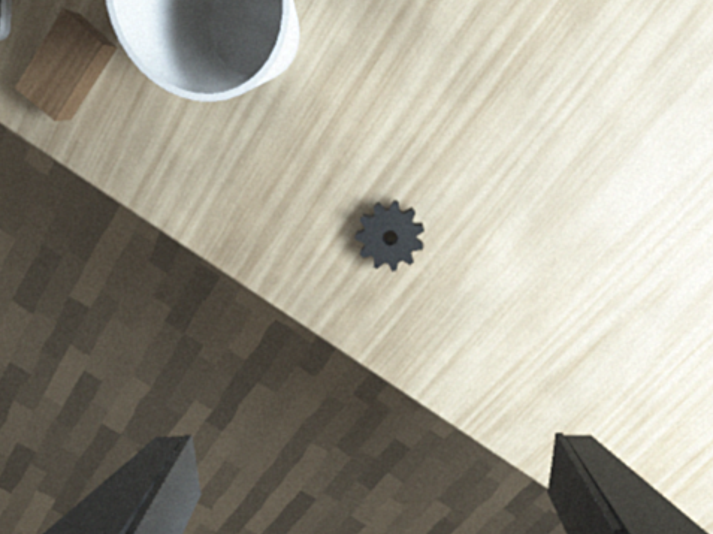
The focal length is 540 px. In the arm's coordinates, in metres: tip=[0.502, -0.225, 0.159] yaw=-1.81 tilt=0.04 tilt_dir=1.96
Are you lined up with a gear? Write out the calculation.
Gear: at (396, 225)
Where the gripper would land: (385, 231)
Error right in the picture ≈ 0.007 m
Error up in the picture ≈ 0.005 m
Picture right, in the arm's axes = (cos(yaw), sin(yaw)) = (cos(-1.81), sin(-1.81)) = (-0.237, -0.972)
Picture up, in the arm's axes = (-sin(yaw), cos(yaw)) = (0.972, -0.237)
Move = error right × picture right + error up × picture up = 0.007 × (-0.237, -0.972) + 0.005 × (0.972, -0.237) = (0.003, -0.008) m
Target = tip + move = (0.502, -0.225) + (0.003, -0.008) = (0.505, -0.233) m
Length of the move = √(0.003² + (-0.008)²) = 0.009 m
Lined up (within 0.02 m)? 0.009 < 0.02, so yes
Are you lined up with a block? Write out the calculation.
Block: at (66, 66)
Where the gripper would land: (385, 231)
Error right in the picture ≈ -0.191 m
Error up in the picture ≈ 0.100 m
Picture right, in the arm's axes = (cos(yaw), sin(yaw)) = (cos(-1.81), sin(-1.81)) = (-0.237, -0.972)
Picture up, in the arm's axes = (-sin(yaw), cos(yaw)) = (0.972, -0.237)
Move = error right × picture right + error up × picture up = -0.191 × (-0.237, -0.972) + 0.100 × (0.972, -0.237) = (0.142, 0.162) m
Target = tip + move = (0.502, -0.225) + (0.142, 0.162) = (0.644, -0.063) m
Length of the move = √(0.142² + 0.162²) = 0.215 m
Lined up (within 0.02 m)? 0.215 ≥ 0.02, so no
